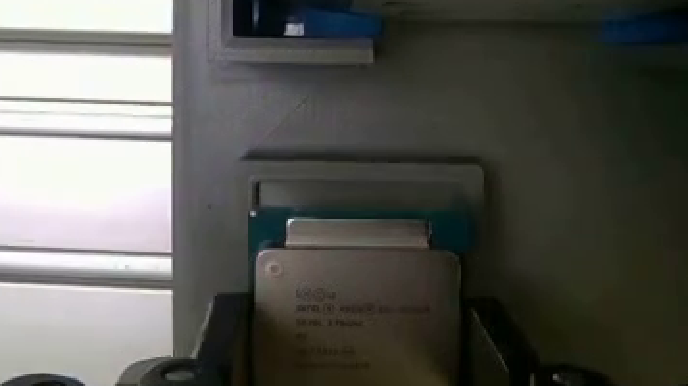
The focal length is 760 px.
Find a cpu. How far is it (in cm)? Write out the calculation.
Location: (354, 335)
Opposite edges: (253, 329), (461, 337)
Apparent span = √((461 - 253)² + (337 - 329)²) = 208 px
Actual span ≈ 3.8 cm
Distance from the camera = focal length × actual span / apparent span = 760 × 3.8 / 208 = 13.9 cm
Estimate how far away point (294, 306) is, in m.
0.14
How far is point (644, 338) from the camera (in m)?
0.19
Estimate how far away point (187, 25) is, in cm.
18.8
